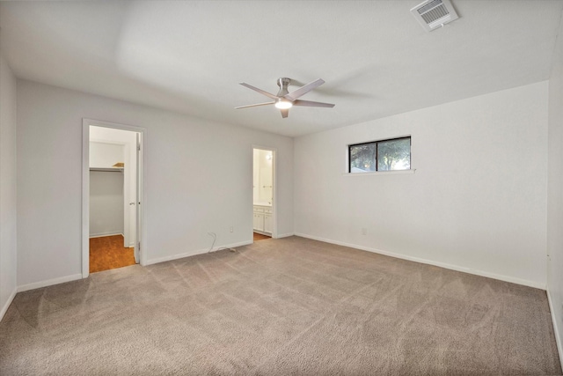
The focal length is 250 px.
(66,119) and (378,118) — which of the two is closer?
(66,119)

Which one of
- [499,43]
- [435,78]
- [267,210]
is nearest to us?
[499,43]

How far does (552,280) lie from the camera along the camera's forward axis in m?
2.34

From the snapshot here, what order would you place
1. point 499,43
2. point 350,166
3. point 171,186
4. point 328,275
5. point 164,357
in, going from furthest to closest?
point 350,166
point 171,186
point 328,275
point 499,43
point 164,357

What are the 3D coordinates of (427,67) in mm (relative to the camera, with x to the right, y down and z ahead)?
(1544, -1278, 2609)

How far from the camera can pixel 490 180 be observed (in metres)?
3.31

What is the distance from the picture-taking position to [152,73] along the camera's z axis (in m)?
2.72

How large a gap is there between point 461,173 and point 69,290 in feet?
17.5

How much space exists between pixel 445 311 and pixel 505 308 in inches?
24.9

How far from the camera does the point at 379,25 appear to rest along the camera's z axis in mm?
1931

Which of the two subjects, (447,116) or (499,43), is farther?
(447,116)

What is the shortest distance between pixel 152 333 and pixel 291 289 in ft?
4.88

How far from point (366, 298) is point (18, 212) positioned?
4.10 m

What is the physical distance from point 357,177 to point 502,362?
342 cm

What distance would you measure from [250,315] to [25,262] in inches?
110

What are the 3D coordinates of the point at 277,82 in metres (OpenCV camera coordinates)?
(-0.05, -1.24, 2.89)

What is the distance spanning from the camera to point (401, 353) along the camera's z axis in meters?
1.80

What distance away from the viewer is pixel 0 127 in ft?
7.41

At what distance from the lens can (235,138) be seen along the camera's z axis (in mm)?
4941

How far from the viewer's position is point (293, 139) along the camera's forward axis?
6.10m

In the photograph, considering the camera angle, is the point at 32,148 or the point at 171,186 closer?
the point at 32,148

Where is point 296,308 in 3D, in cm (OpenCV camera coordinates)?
(15, 121, 247)

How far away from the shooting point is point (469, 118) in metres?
3.47
